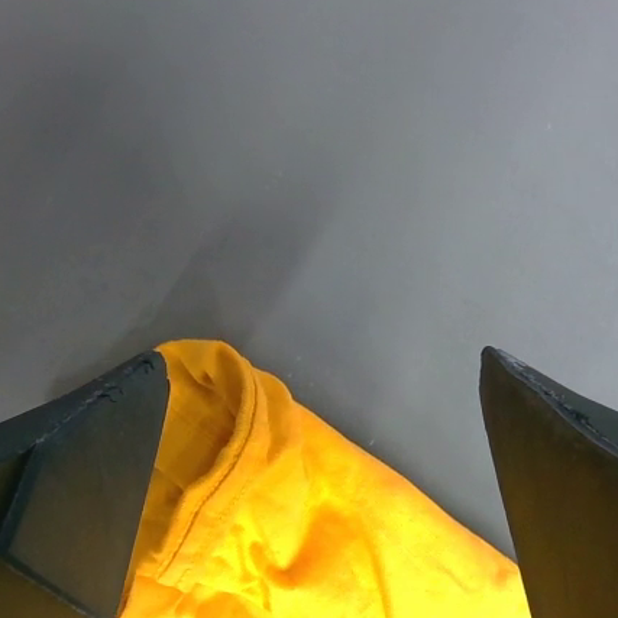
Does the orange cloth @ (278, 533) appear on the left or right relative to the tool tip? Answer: left
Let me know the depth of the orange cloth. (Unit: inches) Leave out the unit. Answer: 7.0
